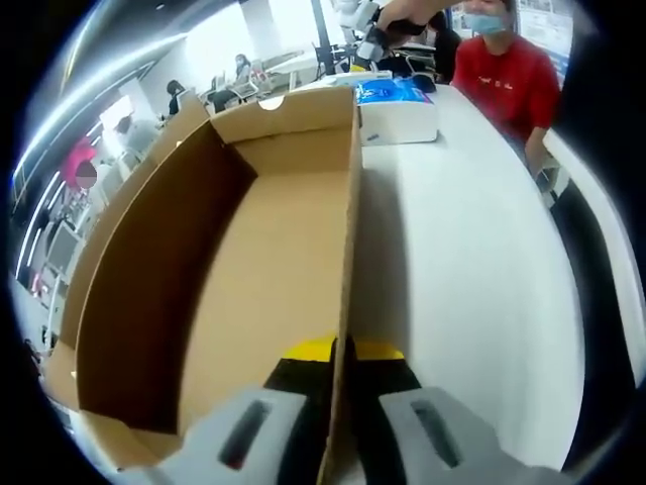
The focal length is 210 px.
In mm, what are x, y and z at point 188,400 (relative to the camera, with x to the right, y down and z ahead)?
(-119, 124, 104)

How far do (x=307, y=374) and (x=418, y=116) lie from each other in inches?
10.28

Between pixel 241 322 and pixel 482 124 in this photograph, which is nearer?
pixel 241 322

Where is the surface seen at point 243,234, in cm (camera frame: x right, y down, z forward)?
(-8.7, -1.0, 18.4)

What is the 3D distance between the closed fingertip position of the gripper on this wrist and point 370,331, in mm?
24

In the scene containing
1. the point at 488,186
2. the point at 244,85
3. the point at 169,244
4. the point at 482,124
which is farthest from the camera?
the point at 244,85

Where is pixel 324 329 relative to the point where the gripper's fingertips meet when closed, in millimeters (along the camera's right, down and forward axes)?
(-6, 3, 3)

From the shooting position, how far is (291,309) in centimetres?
13.8

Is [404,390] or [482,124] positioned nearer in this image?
[404,390]

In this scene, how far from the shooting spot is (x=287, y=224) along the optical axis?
0.182 meters

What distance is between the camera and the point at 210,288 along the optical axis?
0.157m

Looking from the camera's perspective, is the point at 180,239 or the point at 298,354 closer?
the point at 298,354

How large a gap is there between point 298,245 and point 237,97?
3.867m

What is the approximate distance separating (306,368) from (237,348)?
77mm

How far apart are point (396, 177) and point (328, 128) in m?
0.082

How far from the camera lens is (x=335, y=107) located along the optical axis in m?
0.159

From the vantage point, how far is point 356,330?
129 mm

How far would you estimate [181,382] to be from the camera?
11.1cm

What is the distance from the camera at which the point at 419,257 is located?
15.0 centimetres

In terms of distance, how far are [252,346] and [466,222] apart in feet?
0.629

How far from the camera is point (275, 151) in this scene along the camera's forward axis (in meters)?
0.207

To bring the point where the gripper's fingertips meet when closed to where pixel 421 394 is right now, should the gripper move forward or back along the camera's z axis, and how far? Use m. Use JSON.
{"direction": "back", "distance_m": 0.067}

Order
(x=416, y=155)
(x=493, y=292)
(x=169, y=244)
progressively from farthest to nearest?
(x=416, y=155)
(x=169, y=244)
(x=493, y=292)

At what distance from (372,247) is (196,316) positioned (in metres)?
0.157

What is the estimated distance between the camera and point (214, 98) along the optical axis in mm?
2461

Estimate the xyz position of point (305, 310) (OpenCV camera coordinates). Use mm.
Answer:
(-21, 43, 136)

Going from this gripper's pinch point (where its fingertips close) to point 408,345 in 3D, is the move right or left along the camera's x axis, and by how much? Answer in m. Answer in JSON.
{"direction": "right", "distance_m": 0.047}
